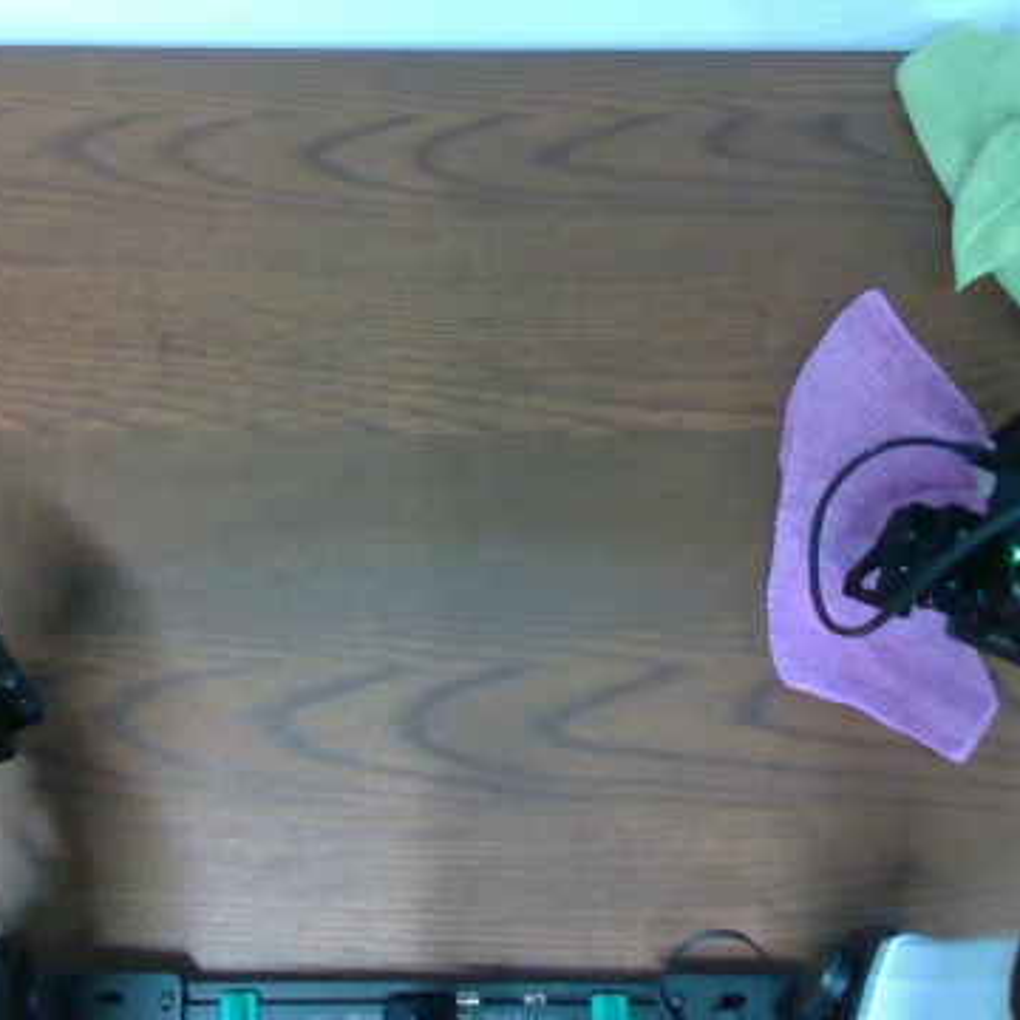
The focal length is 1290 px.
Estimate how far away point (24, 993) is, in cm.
69.4
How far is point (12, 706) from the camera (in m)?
0.74
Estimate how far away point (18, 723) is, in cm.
75.3
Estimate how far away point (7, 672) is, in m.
0.72
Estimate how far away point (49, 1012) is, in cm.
71.7
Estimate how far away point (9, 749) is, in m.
0.73
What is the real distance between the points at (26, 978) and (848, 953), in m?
0.45
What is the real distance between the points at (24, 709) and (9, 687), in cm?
2.7
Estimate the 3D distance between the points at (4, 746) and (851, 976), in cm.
48.3
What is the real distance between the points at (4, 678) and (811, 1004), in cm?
48.1
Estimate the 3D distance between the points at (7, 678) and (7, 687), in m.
0.005
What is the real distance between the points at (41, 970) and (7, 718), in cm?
14.1
